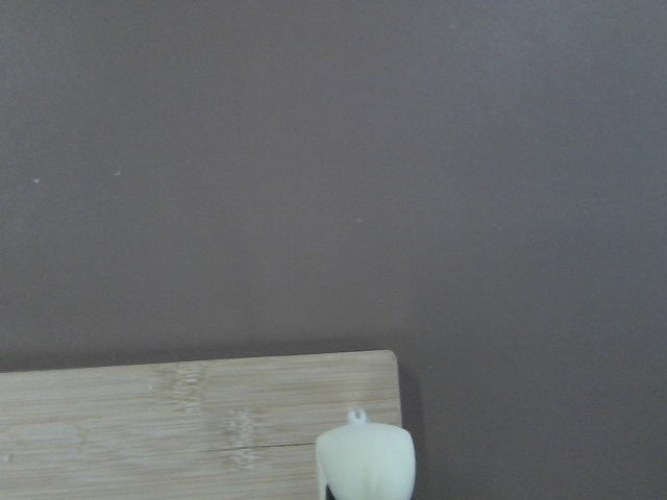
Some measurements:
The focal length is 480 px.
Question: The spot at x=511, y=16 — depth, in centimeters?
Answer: 26.4 centimeters

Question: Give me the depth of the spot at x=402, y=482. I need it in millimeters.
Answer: 147 millimeters

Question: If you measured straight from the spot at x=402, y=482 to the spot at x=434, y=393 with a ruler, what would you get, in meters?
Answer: 0.074 meters

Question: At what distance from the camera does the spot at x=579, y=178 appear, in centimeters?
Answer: 24.5 centimeters

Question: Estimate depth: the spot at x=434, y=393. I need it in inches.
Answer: 8.5 inches

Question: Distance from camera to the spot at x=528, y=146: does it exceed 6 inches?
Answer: Yes

